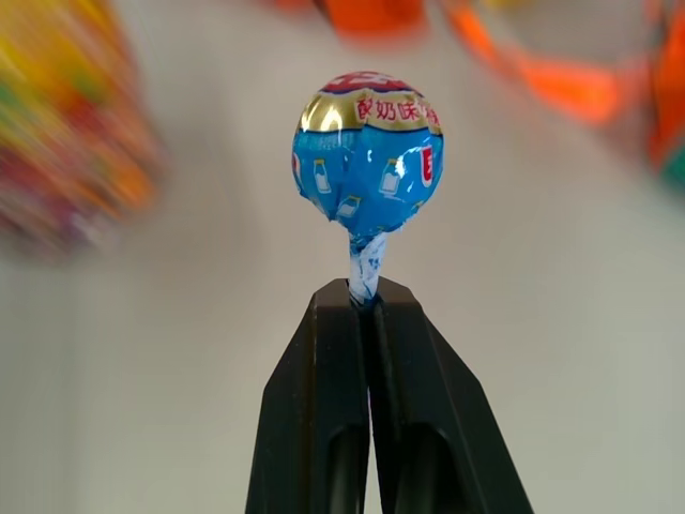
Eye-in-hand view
Input: Depth to the spot at pixel [424, 153], please.
Output: 0.079 m
Input: Quick one: depth of the spot at pixel [332, 208]?
Output: 0.079 m
Input: How far from the camera would you say the spot at pixel [458, 366] is?
Output: 0.068 m
